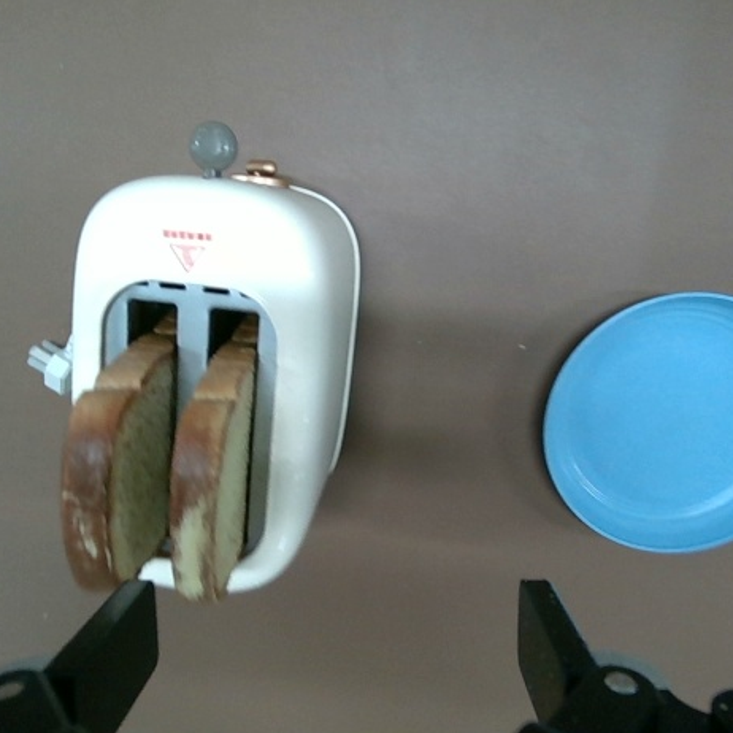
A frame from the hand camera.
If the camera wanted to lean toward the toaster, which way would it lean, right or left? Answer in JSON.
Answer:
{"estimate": "left"}
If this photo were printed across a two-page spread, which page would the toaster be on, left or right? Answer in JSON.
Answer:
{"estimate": "left"}
